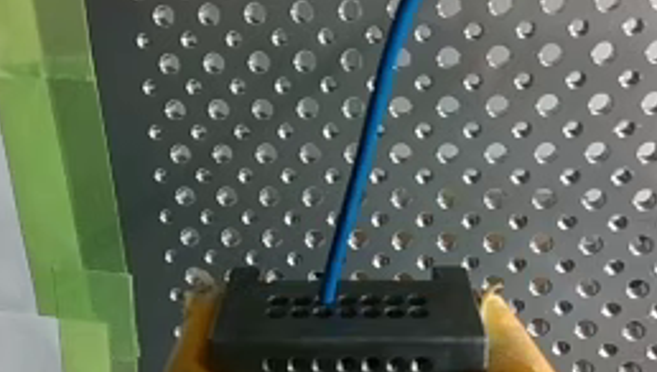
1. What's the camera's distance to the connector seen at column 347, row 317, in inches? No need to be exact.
5
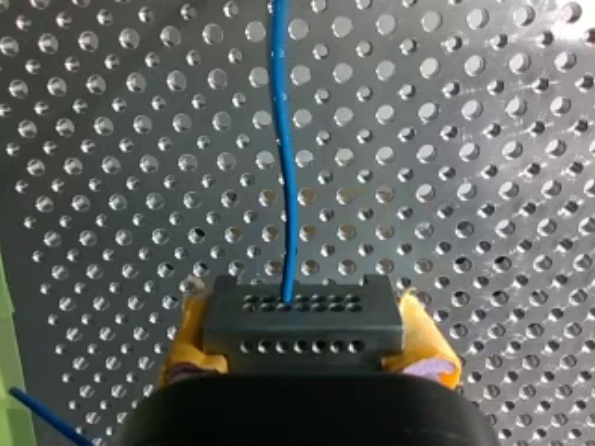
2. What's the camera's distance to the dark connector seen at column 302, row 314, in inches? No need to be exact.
5
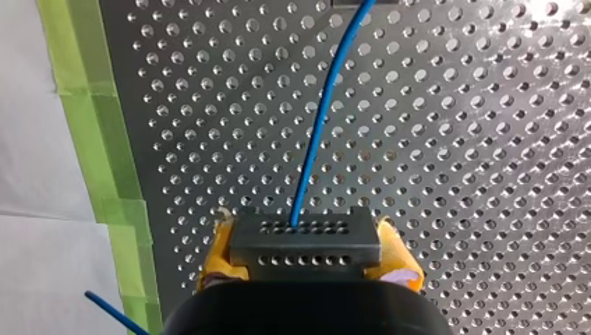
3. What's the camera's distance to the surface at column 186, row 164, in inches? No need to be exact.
14
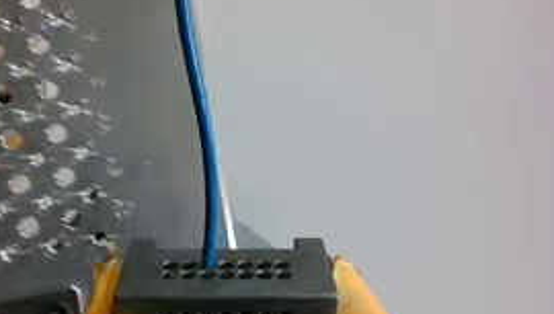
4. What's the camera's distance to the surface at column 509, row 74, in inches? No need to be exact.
14
